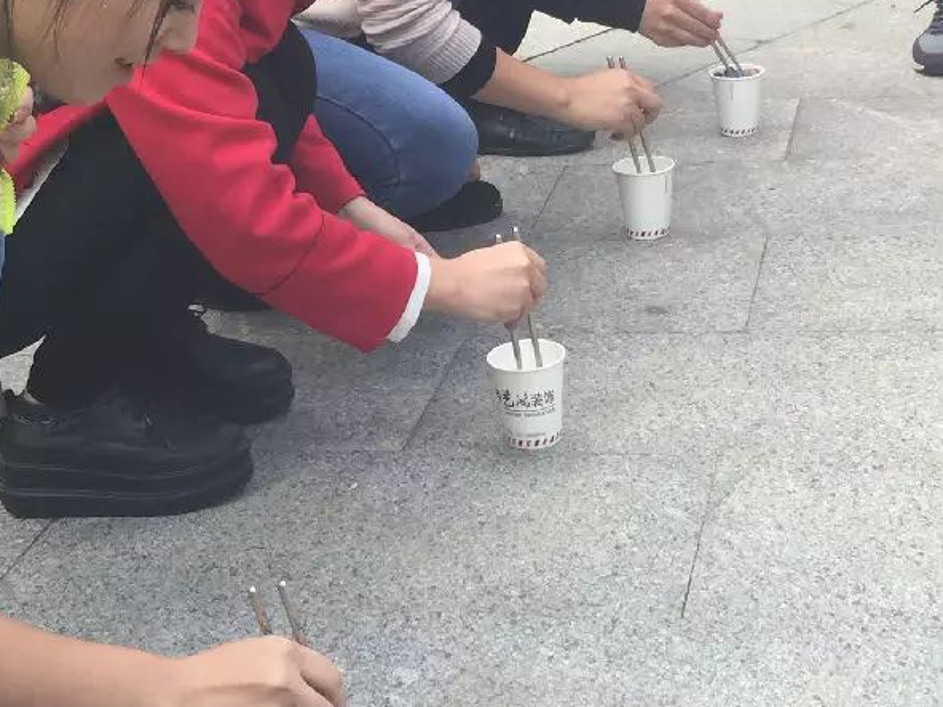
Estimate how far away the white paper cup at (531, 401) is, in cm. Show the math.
Endpoints: (528, 337), (528, 452)
Real size ≈ 16.6 cm
Size in pixels = 452 - 337 = 115 px
Focal length ≈ 1630 px
Distance from the camera = focal length · real size / size in pixels = 1630 · 16.6 / 115 = 235.3 cm
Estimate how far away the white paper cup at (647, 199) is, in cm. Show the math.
Endpoints: (642, 157), (642, 241)
Real size ≈ 15.8 cm
Size in pixels = 241 - 157 = 84 px
Distance from the camera = focal length · real size / size in pixels = 1630 · 15.8 / 84 = 306.6 cm
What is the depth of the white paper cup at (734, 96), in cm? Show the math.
Endpoints: (742, 63), (742, 137)
Real size ≈ 15.9 cm
Size in pixels = 137 - 63 = 74 px
Distance from the camera = focal length · real size / size in pixels = 1630 · 15.9 / 74 = 350.2 cm
